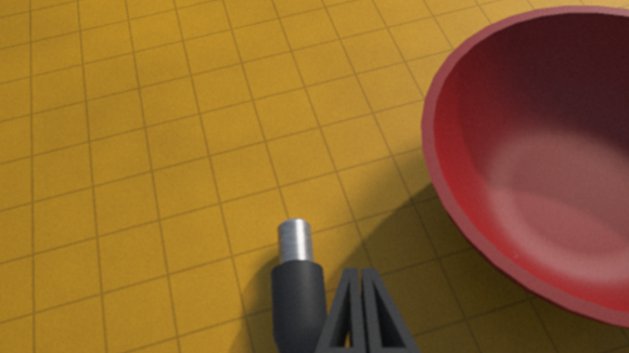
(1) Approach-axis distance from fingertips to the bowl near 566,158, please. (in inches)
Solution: 1.8
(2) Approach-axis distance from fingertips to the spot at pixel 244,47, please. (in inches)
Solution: 3.7
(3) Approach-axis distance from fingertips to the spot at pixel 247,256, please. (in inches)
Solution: 1.0
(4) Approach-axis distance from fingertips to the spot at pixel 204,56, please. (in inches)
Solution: 3.5
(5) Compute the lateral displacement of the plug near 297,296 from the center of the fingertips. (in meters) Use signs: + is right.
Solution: -0.014
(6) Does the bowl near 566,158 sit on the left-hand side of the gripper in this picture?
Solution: No
